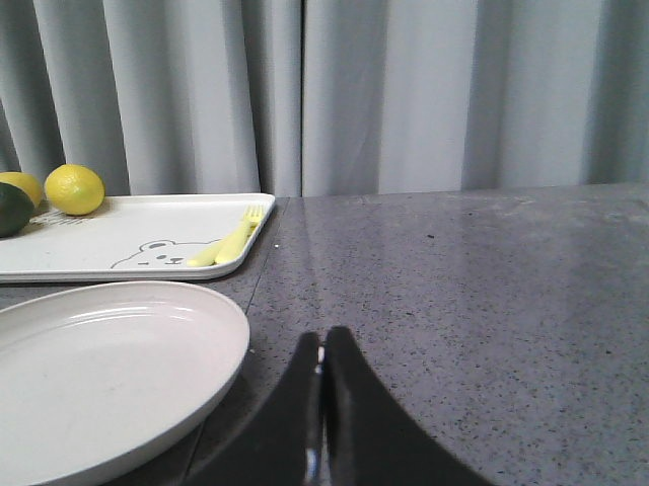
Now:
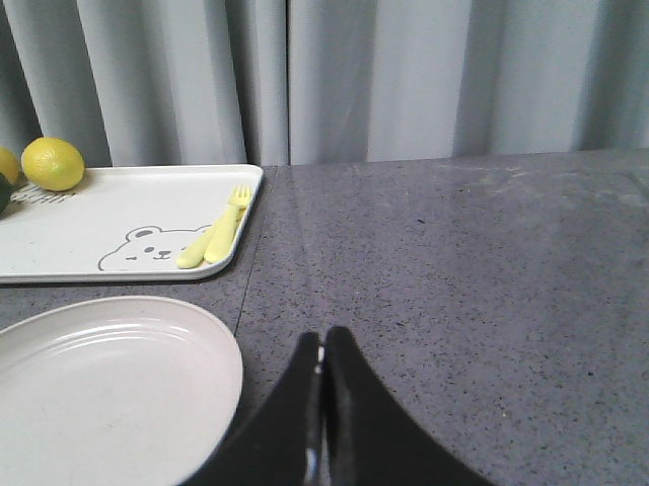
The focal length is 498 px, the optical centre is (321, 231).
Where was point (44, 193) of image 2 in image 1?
[63, 217]
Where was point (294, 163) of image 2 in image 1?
[306, 195]
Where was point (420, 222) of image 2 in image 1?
[430, 237]
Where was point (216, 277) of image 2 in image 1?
[226, 278]
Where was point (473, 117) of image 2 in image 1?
[480, 153]
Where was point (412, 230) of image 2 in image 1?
[422, 243]
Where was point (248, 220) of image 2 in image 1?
[259, 235]
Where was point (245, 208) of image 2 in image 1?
[257, 225]
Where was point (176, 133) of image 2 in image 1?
[194, 167]
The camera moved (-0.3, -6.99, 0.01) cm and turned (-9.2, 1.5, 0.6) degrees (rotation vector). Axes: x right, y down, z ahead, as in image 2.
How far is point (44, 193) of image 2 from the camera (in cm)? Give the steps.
In image 1: (63, 217)
Lens distortion: small
With the camera's turn undone = (63, 217) rotated by (9.2, -1.5, -0.6) degrees = (41, 138)
Parallax in y = 138 - 193 = -55 px
Pixels from centre = 138 - 231 = -93 px
Depth = (focal length × move down - pixels from centre × move ahead) / parallax = (498 × (-6.99) - (-93) × 0.01) / (-55) = (-3481.02 - (-0.93)) / (-55) = -3480.09 / (-55) = 63.3 cm
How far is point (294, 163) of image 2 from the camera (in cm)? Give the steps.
In image 1: (306, 195)
Lens distortion: small
With the camera's turn undone = (306, 195) rotated by (9.2, -1.5, -0.6) degrees = (292, 113)
Parallax in y = 113 - 163 = -50 px
Pixels from centre = 113 - 231 = -118 px
Depth = (focal length × move down - pixels from centre × move ahead) / parallax = (498 × (-6.99) - (-118) × 0.01) / (-50) = (-3481.02 - (-1.18)) / (-50) = -3479.84 / (-50) = 69.6 cm
